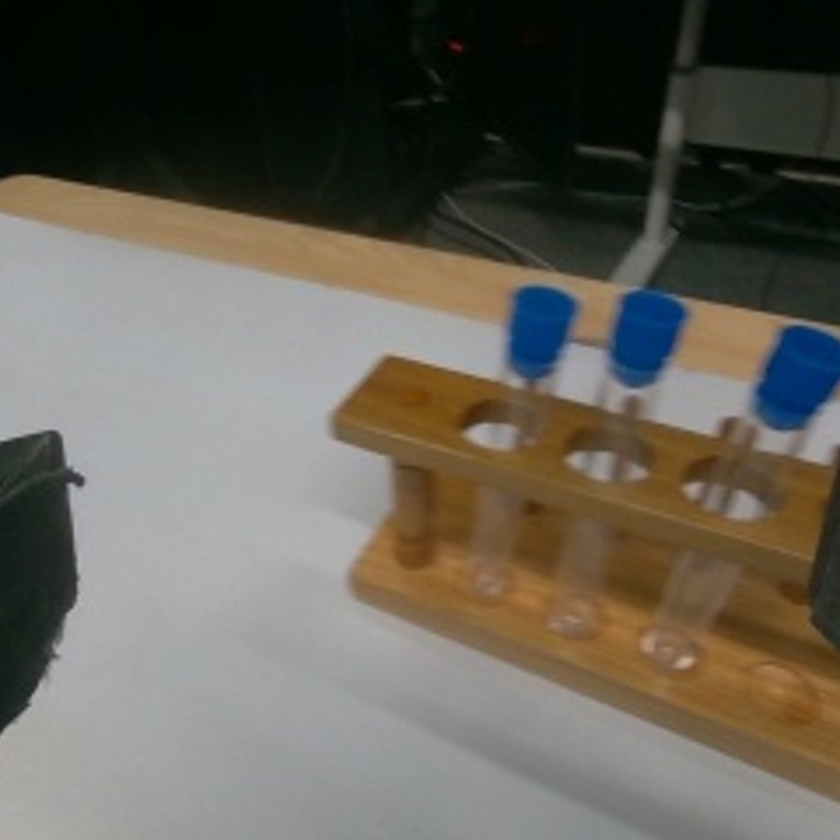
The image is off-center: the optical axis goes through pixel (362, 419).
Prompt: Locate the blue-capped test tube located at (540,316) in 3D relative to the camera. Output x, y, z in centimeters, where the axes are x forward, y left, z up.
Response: (17.9, -4.2, 2.4)

